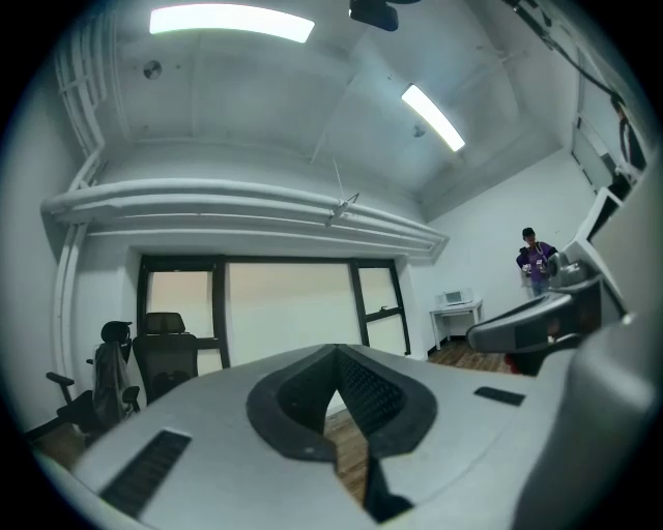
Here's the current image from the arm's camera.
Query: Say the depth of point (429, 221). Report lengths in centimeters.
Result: Approx. 298.8 cm
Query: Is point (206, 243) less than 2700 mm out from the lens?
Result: Yes
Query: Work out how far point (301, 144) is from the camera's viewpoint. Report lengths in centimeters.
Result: Approx. 185.5 cm
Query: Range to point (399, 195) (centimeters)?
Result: Approx. 285.0 cm
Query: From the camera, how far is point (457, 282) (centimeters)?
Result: Approx. 247.1 cm
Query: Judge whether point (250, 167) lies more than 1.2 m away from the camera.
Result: Yes
